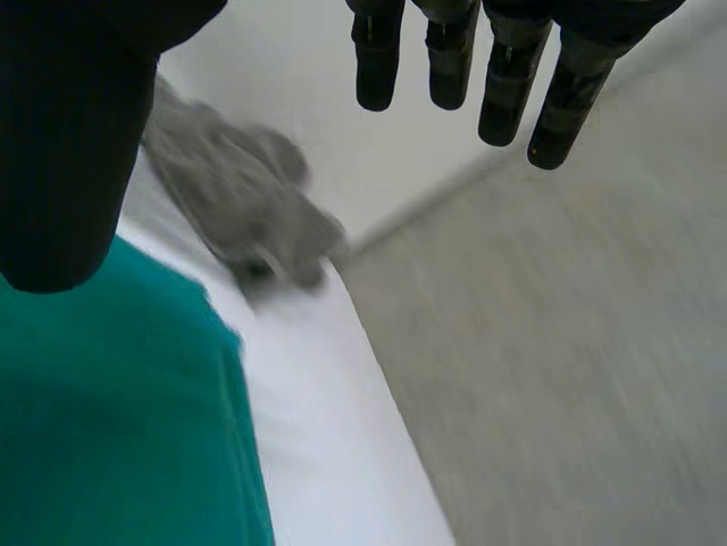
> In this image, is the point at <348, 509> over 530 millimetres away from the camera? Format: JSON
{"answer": false}
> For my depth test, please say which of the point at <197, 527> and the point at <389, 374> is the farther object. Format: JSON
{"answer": "point at <389, 374>"}
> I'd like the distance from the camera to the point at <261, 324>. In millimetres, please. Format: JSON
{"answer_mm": 385}
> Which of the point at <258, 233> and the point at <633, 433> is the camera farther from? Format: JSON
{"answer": "point at <633, 433>"}
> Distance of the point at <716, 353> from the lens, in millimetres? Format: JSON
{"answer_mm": 530}
